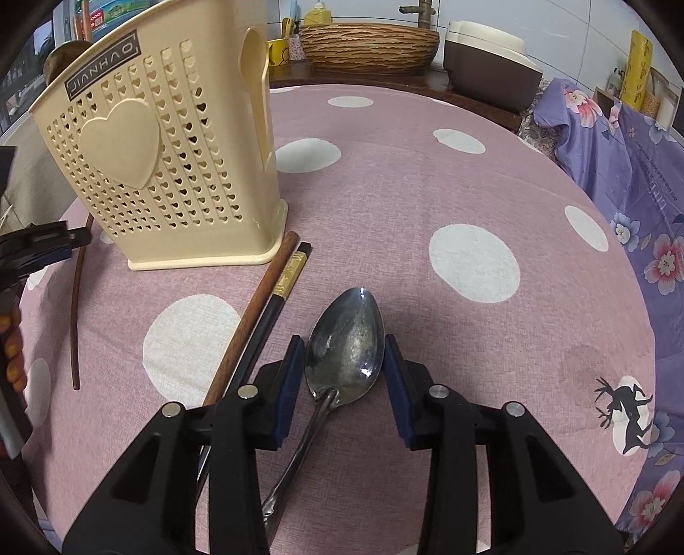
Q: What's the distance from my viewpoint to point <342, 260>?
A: 162mm
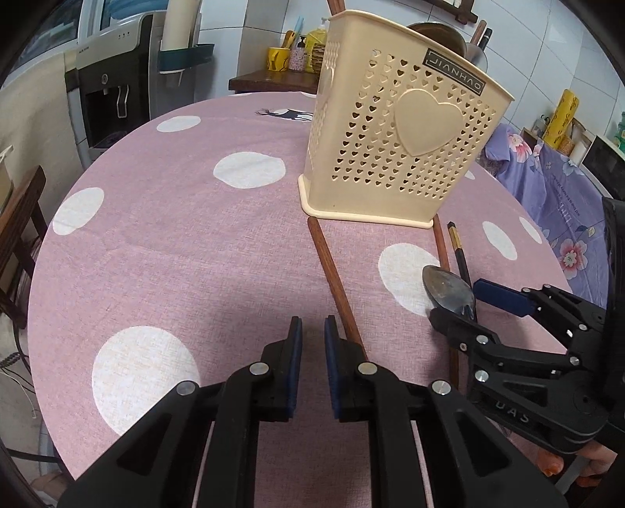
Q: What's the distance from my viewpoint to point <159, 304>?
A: 120mm
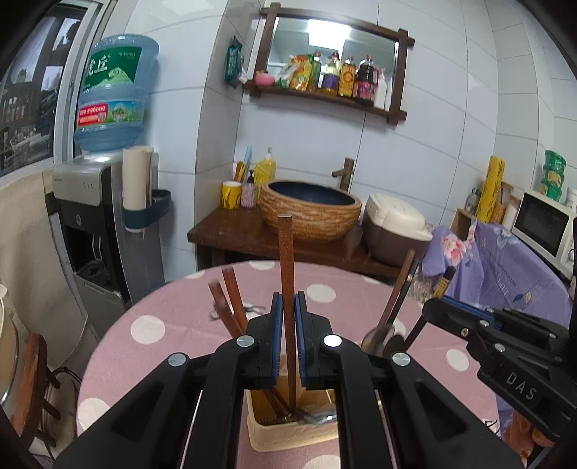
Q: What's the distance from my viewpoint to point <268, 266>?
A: 582mm
